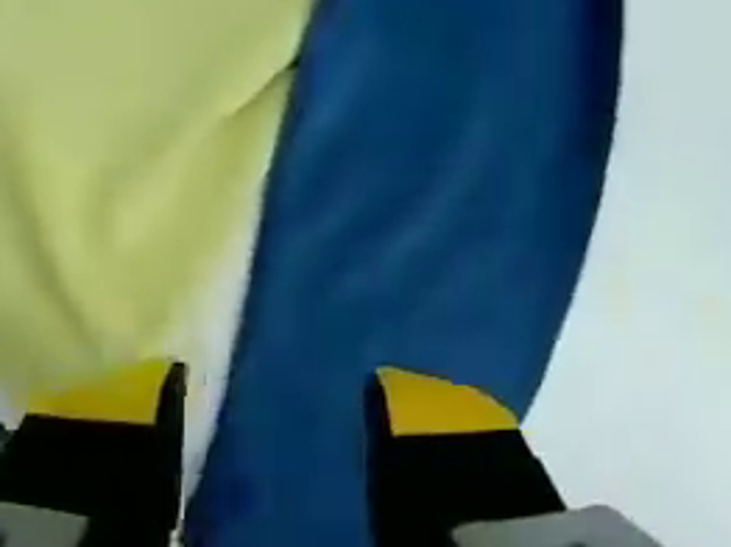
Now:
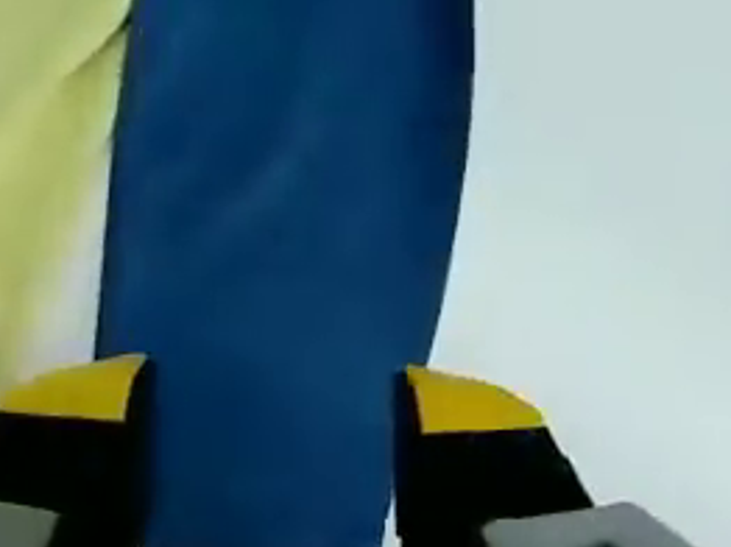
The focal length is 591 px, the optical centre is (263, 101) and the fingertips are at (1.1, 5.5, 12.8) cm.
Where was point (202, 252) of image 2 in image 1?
[342, 295]
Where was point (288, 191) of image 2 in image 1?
[430, 241]
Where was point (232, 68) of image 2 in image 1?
[392, 119]
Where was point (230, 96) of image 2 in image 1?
[387, 147]
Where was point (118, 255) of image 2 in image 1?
[261, 296]
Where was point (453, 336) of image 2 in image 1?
[556, 384]
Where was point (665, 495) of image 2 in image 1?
[694, 537]
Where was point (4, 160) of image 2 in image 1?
[153, 195]
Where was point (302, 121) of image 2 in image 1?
[452, 175]
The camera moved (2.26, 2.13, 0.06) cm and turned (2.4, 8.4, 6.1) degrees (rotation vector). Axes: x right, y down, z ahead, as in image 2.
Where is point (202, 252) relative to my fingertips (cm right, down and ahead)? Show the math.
Same point in image 1: (342, 295)
Lens distortion: too large to triangulate
Depth by eye ≈ 16.0 cm
Right of the camera = (x − centre x) × depth / focal length = (202 − 263) × 16.0 / 591 = -1.7 cm
Down from the camera = (y − centre y) × depth / focal length = (252 − 101) × 16.0 / 591 = 4.1 cm
Offset = (right, down, depth) − fingertips = (-1.7, 4.1, 16.0) − (1.1, 5.5, 12.8) = (-2.8, -1.4, 3.2) cm
Between the fingers? no
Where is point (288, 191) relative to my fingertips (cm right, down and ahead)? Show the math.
Same point in image 1: (430, 241)
Lens distortion: too large to triangulate
Depth by eye ≈ 16.9 cm
Right of the camera = (x − centre x) × depth / focal length = (288 − 263) × 16.9 / 591 = 0.7 cm
Down from the camera = (y − centre y) × depth / focal length = (191 − 101) × 16.9 / 591 = 2.6 cm
Offset = (right, down, depth) − fingertips = (0.7, 2.6, 16.9) − (1.1, 5.5, 12.8) = (-0.4, -2.9, 4.1) cm
Between the fingers? no
